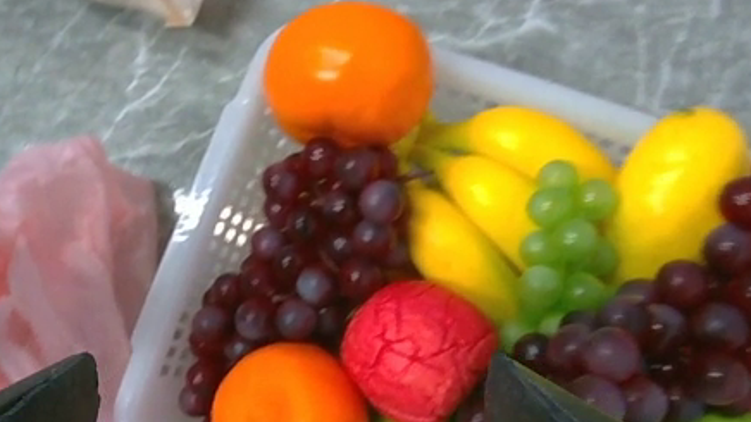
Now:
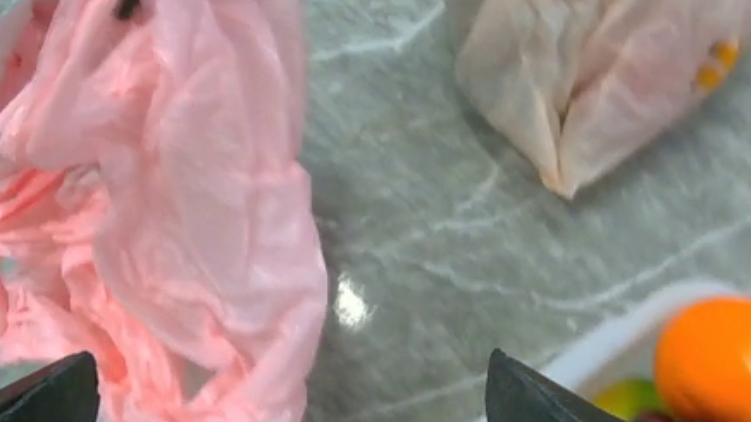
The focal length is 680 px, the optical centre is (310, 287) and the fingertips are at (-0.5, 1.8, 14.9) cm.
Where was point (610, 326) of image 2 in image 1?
[234, 103]
